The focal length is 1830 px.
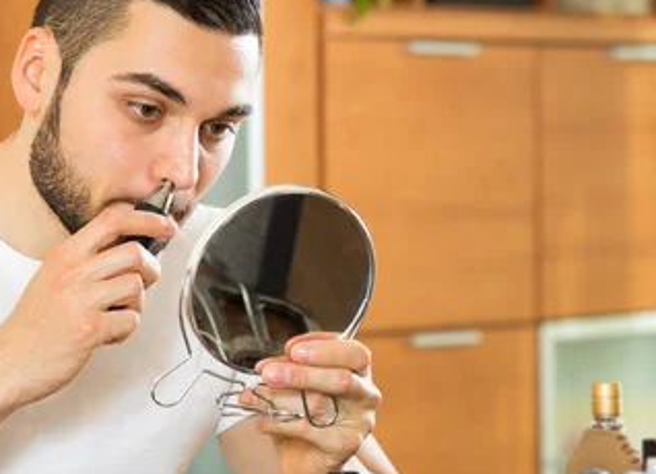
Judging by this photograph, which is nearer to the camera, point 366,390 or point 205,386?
point 366,390

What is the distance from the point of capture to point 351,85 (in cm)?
348

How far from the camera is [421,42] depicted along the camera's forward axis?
3.60 m

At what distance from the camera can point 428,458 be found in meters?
3.59

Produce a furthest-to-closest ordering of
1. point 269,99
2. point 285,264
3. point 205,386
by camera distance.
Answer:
point 269,99 > point 205,386 > point 285,264

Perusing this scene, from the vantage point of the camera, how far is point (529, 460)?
3.77m

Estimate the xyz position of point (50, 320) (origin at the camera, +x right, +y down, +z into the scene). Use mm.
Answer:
(-242, 73, 1587)

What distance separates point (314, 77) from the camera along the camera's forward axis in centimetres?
341

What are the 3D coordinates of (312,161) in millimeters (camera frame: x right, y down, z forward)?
(-29, -139, 3383)

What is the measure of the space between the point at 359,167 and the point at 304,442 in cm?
183

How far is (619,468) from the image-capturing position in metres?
1.50

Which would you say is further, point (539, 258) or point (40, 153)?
point (539, 258)

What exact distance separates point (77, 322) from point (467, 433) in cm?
216

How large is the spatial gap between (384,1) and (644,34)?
715 mm

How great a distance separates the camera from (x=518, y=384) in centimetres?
375

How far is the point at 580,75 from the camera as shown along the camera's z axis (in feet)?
12.8

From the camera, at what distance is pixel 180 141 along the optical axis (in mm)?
1779

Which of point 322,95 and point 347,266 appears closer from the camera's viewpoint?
point 347,266

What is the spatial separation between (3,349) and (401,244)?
201 centimetres

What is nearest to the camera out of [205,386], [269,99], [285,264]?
[285,264]

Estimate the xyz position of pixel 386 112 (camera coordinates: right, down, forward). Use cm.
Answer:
(11, -24, 354)

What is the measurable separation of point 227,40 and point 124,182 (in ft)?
0.57

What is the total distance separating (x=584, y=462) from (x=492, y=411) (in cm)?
219
